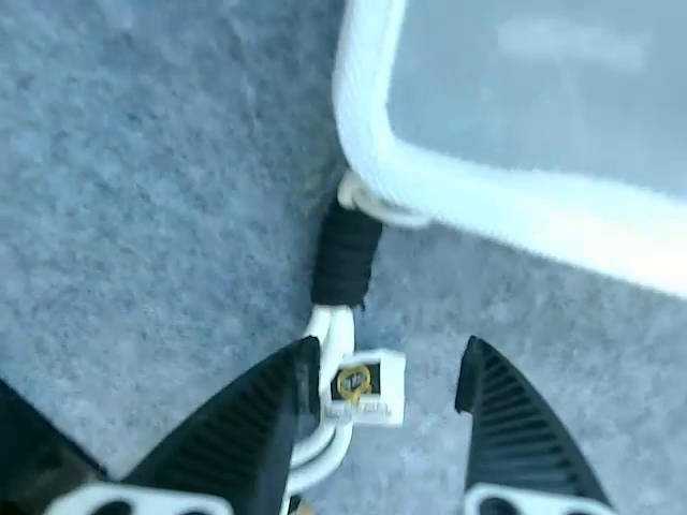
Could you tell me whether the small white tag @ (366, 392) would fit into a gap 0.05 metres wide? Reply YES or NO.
YES
